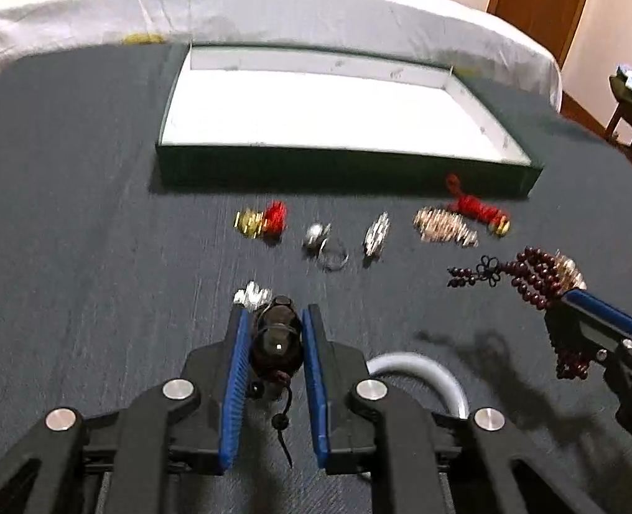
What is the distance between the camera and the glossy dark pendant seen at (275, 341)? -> 10.9cm
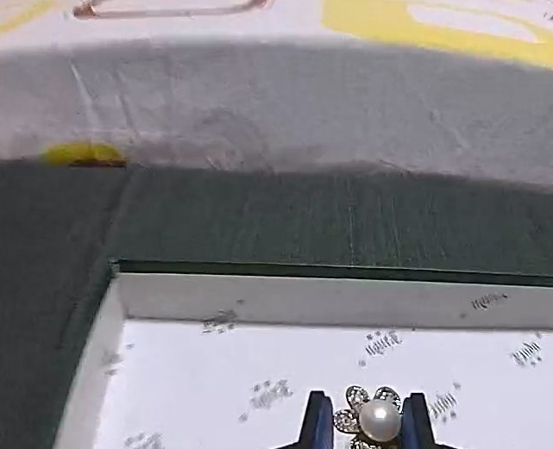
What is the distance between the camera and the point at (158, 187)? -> 39.1cm
